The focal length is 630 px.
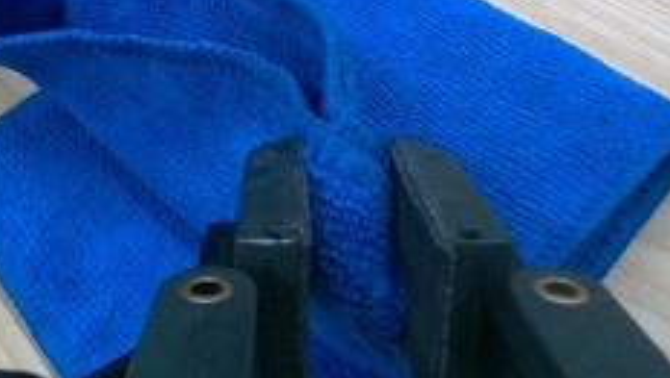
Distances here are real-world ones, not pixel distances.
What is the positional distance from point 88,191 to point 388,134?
0.256ft

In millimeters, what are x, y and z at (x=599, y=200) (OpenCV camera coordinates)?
(57, 2, 140)

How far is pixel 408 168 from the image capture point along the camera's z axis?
3.79 inches

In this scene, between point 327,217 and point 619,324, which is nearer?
point 619,324

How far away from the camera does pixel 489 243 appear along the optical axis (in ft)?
0.246

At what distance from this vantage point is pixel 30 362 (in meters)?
0.151

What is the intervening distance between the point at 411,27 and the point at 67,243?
4.18 inches

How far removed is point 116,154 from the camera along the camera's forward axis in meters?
0.152

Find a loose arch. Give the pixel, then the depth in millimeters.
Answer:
(114, 7), 137 millimeters

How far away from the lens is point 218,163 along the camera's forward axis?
4.71 inches

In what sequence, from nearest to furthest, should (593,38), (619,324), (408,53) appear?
1. (619,324)
2. (408,53)
3. (593,38)

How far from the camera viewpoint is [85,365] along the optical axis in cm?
12.3

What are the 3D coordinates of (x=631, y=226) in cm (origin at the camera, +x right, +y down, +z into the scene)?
(7.1, 0.9, 15.7)

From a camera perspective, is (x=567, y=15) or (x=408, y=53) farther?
(x=567, y=15)

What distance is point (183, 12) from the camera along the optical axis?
0.131 m

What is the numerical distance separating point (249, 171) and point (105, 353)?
5.9 centimetres

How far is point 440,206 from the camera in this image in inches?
3.28

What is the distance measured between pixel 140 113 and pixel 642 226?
123 mm
